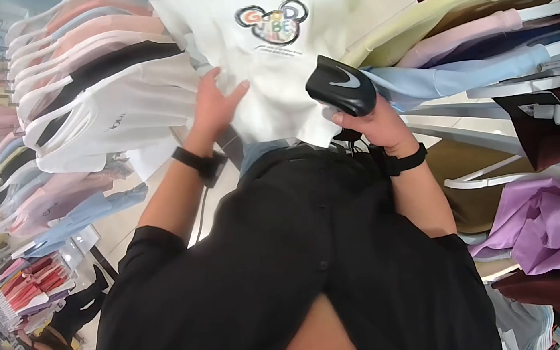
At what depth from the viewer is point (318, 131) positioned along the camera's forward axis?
0.387m

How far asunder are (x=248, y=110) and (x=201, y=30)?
0.791ft

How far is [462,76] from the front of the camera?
167 mm

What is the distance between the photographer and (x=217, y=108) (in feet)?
1.288

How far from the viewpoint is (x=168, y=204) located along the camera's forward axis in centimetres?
37.0

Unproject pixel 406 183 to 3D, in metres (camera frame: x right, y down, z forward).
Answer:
(0.203, 0.017, 0.360)

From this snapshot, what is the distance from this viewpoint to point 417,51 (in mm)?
219

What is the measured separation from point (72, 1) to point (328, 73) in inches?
21.87

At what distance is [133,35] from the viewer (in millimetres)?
372

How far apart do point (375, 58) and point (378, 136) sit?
0.387ft

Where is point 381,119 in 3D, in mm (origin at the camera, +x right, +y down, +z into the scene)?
(150, -80, 335)

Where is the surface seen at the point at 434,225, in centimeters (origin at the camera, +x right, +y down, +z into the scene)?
(24.7, 8.5, 33.4)

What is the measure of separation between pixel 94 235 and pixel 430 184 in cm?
224.8

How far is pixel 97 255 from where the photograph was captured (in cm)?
170.5

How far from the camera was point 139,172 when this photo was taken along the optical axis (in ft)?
4.836

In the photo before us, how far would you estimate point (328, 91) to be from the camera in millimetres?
301
